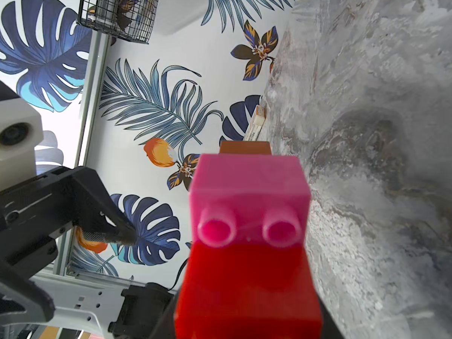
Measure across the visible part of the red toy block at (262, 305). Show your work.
True span ≈ 3.1 cm
Opposite edges: (176, 305), (319, 305)
Span in the image = 319 - 176 = 143 px
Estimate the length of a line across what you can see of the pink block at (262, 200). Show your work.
True span ≈ 2.9 cm
Opposite edges: (189, 200), (310, 200)
Span in the image = 310 - 189 = 121 px
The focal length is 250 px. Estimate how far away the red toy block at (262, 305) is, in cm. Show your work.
Depth = focal length * true span / span in the image = 250 * 3.1 / 143 = 5.4 cm
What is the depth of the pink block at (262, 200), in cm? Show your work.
Depth = focal length * true span / span in the image = 250 * 2.9 / 121 = 6.0 cm
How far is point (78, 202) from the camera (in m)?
0.247
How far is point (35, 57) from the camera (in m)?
0.586
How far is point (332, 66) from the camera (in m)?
0.271
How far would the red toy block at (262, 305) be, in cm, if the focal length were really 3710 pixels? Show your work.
Depth = focal length * true span / span in the image = 3710 * 3.1 / 143 = 80.4 cm
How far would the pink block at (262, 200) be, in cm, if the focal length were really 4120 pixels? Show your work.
Depth = focal length * true span / span in the image = 4120 * 2.9 / 121 = 98.7 cm
